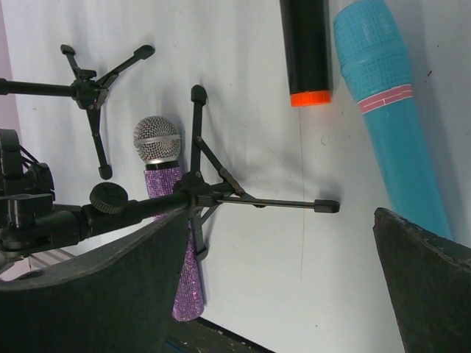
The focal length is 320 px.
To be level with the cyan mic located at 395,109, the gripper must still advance 82 mm.
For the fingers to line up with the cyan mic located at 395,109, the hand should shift 73 mm to the right.
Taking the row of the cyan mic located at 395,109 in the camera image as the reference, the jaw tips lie below it.
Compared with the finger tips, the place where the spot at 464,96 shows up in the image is higher.
